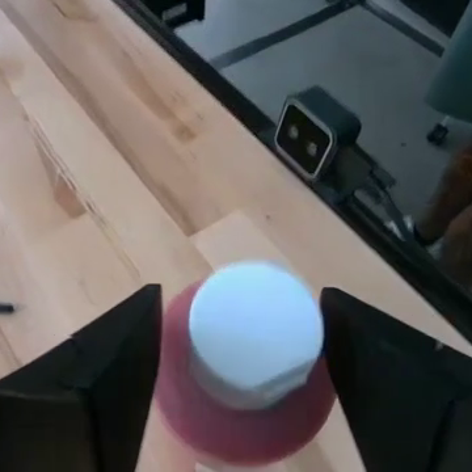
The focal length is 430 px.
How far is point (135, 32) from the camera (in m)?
0.400
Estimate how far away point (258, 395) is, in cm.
8.4
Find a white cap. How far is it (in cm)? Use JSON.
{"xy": [256, 315], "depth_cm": 8.6}
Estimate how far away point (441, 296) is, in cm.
26.7
